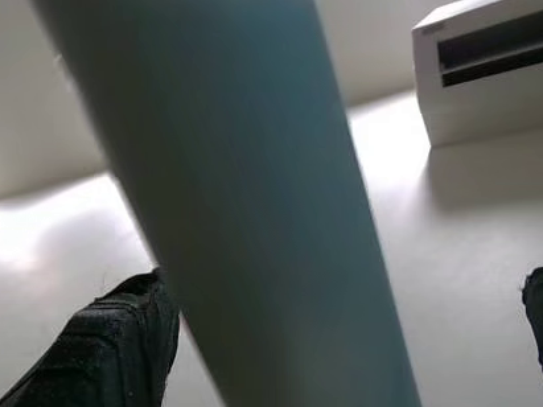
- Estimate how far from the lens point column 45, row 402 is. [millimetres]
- 64 mm.
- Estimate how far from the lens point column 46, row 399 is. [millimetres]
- 65 mm.
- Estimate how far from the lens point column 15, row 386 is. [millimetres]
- 69 mm.
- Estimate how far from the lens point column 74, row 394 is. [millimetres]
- 66 mm.
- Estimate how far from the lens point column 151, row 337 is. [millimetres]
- 85 mm.
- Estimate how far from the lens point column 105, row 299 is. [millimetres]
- 86 mm.
